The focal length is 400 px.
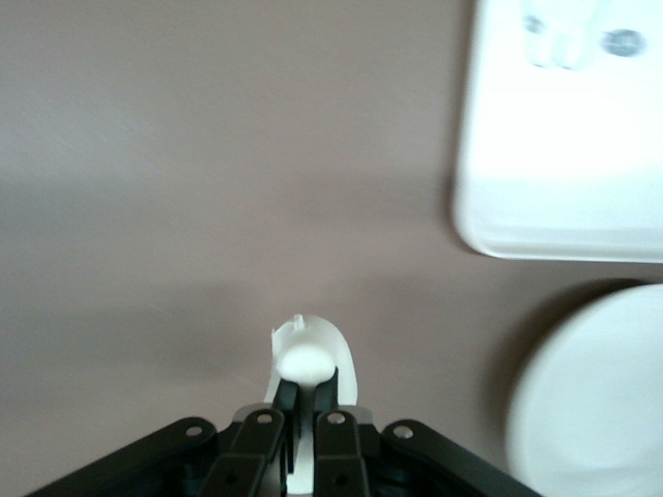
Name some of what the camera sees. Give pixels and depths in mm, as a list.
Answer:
- bun (307,362): 141 mm

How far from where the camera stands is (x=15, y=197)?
0.23 meters

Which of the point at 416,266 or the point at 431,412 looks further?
the point at 431,412

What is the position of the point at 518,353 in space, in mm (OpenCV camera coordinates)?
(136, 74, 295)

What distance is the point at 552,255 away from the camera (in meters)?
0.28

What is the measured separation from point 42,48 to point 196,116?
0.09m

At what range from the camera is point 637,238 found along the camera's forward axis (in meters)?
0.28

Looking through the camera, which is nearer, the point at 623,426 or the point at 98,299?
the point at 98,299

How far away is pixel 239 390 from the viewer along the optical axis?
0.27 meters

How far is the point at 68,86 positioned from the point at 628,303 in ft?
1.25

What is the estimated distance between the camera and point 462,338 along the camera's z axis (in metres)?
0.28

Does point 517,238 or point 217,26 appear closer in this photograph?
point 217,26

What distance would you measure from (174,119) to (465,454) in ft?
0.73

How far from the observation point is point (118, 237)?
0.24 metres

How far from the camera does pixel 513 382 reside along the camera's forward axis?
29.9 centimetres

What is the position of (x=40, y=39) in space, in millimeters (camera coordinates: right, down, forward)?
(-158, -115, 215)

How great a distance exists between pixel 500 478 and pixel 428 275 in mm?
186

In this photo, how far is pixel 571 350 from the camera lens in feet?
0.94
